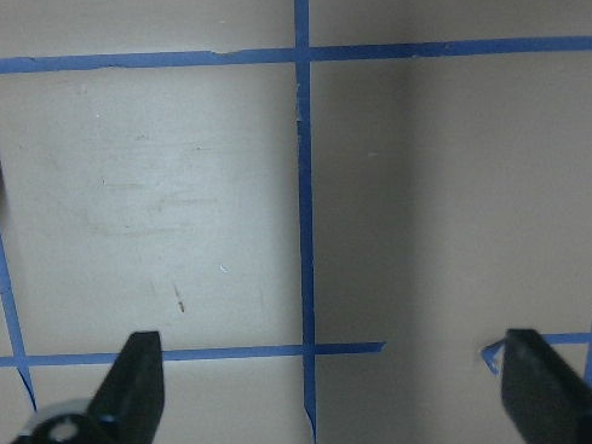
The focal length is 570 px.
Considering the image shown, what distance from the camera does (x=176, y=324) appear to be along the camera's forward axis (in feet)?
1.523

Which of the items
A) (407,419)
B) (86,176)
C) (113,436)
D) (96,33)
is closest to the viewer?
(113,436)

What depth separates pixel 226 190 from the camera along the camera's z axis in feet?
1.397

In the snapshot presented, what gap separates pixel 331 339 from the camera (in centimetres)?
47.2

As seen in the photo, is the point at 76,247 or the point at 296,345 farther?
the point at 296,345

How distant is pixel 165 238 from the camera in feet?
1.437

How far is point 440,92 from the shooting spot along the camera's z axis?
40.5 cm

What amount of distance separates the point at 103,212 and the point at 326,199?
0.170m

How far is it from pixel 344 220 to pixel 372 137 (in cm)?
6.8

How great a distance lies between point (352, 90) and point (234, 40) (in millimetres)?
90

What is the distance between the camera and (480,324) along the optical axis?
47.1cm

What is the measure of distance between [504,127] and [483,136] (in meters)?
0.016

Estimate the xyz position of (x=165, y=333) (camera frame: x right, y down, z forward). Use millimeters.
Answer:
(-107, 91, 467)

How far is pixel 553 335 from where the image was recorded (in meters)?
0.476

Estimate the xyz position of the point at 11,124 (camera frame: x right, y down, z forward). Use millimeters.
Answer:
(-205, -71, 404)

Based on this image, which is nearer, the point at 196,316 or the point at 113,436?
the point at 113,436

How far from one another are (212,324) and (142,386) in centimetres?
34.4

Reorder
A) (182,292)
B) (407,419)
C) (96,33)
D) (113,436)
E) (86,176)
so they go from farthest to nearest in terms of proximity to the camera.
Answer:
(407,419)
(182,292)
(86,176)
(96,33)
(113,436)

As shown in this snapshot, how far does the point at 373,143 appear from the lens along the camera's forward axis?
0.416 meters

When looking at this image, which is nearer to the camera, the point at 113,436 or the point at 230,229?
the point at 113,436

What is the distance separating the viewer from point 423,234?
0.442 m

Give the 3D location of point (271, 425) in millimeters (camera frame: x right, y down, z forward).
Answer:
(-21, 178, 500)

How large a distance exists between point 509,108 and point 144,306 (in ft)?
1.045
